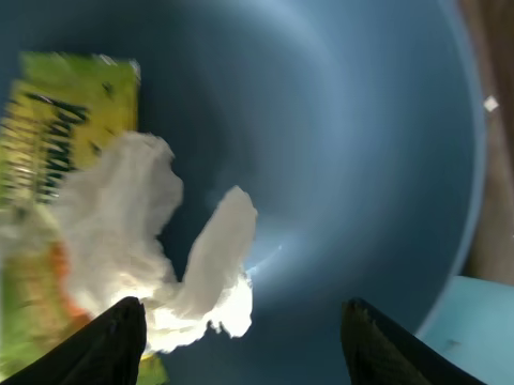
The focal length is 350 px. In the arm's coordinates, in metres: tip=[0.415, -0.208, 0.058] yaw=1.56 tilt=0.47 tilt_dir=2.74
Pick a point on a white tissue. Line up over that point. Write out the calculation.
White tissue: pixel (116, 203)
Going straight down, the gripper lands at: (225, 290)
Gap right in the image ≈ -0.037 m
Gap up in the image ≈ 0.029 m
Image right, in the arm's axes = (cos(yaw), sin(yaw)) = (cos(1.56), sin(1.56)) = (0.011, 1.000)
Image up, in the arm's axes = (-sin(yaw), cos(yaw)) = (-1.000, 0.011)
Move = gap right * image right + gap up * image up = -0.037 * (0.011, 1.000) + 0.029 * (-1.000, 0.011) = (-0.029, -0.037) m
Target = tip + move = (0.415, -0.208) + (-0.029, -0.037) = (0.386, -0.245) m
Distance to move = sqrt((-0.029)^2 + (-0.037)^2) = 0.047 m
Lined up before the move (within 0.02 m)? 0.047 >= 0.02, so no
